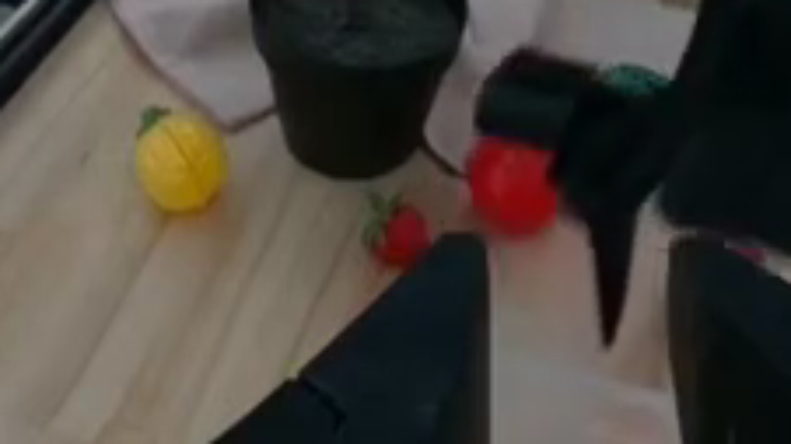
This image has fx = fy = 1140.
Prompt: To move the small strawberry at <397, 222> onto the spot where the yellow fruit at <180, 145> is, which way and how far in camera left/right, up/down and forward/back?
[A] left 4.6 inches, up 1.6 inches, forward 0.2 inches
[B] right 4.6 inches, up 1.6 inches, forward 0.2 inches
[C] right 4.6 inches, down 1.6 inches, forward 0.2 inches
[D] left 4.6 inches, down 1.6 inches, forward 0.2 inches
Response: [A] left 4.6 inches, up 1.6 inches, forward 0.2 inches

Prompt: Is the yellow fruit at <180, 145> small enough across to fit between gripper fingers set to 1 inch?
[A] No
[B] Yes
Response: [A] No

